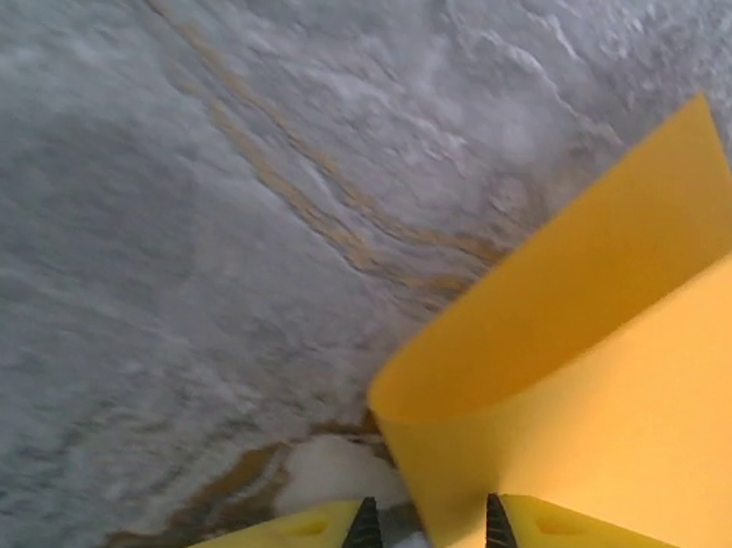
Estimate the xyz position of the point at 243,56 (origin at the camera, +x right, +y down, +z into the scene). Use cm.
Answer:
(-1.5, -2.7, 8.0)

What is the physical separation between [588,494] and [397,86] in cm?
8.1

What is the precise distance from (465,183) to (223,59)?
3.9cm

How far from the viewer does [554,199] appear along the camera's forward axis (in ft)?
0.335

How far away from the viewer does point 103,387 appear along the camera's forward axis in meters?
0.076

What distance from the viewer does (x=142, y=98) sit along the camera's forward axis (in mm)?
75

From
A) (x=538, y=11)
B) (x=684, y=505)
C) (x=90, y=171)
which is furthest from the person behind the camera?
(x=684, y=505)

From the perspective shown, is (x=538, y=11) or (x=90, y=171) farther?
(x=538, y=11)

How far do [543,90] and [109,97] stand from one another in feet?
0.212

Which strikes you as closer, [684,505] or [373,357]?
[373,357]

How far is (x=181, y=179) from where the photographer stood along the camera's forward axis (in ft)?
0.256

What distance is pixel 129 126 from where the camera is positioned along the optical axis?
0.075 meters

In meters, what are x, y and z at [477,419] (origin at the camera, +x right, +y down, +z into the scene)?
(0.018, 0.024, 0.098)

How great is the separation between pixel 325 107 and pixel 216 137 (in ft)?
0.050

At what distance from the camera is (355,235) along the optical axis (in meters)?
0.088

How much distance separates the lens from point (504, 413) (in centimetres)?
10.1

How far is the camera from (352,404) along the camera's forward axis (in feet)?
0.296

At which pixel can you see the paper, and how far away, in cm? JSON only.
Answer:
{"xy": [661, 390], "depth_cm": 11.6}
